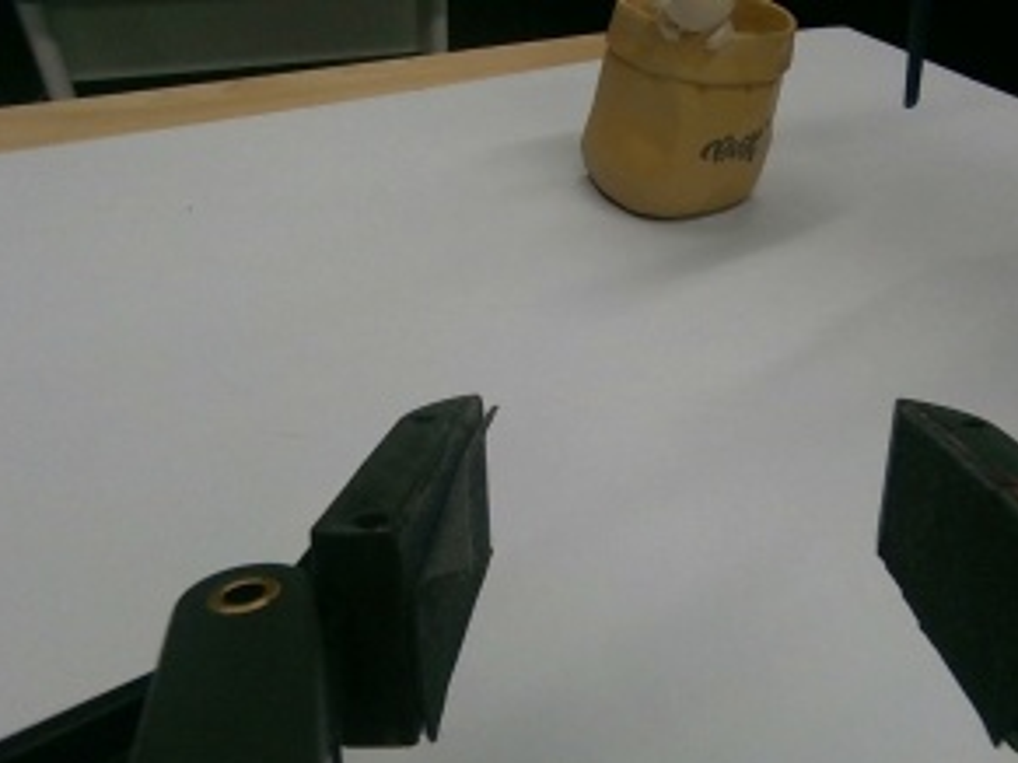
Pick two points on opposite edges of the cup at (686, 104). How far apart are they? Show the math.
Actual span: about 7.6 cm
Edge pixels: (598, 84), (772, 124)
Apparent span = sqrt((772 - 598)^2 + (124 - 84)^2) = 179 px
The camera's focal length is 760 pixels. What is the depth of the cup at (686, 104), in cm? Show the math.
Depth = focal length * actual span / apparent span = 760 * 7.6 / 179 = 32.3 cm
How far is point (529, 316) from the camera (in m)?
0.273
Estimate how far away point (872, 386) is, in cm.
26.9
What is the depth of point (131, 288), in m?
0.254
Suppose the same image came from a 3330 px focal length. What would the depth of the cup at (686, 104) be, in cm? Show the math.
Depth = focal length * actual span / apparent span = 3330 * 7.6 / 179 = 141.4 cm
